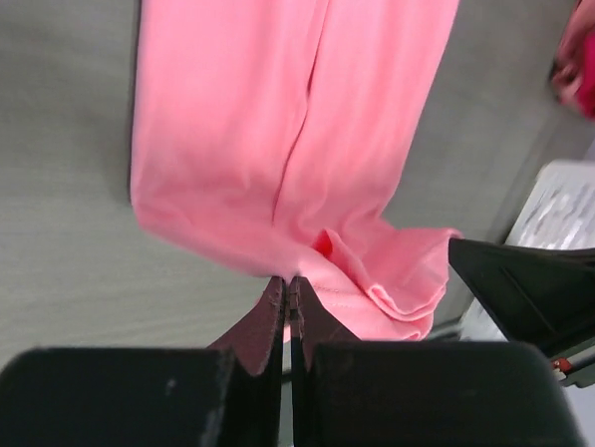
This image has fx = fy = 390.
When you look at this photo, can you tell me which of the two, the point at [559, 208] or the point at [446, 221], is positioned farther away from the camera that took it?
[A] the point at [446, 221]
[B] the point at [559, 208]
[B]
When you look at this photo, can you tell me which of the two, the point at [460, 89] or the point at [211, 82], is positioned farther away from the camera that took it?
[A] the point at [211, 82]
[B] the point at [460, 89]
[B]
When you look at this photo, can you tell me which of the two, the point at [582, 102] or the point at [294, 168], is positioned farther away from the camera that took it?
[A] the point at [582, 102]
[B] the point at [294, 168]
[A]
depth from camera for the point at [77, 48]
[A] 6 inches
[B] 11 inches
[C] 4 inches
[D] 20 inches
[A]
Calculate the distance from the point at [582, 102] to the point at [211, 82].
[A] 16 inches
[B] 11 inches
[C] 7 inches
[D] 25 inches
[A]
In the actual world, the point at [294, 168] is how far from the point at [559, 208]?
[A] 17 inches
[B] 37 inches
[A]
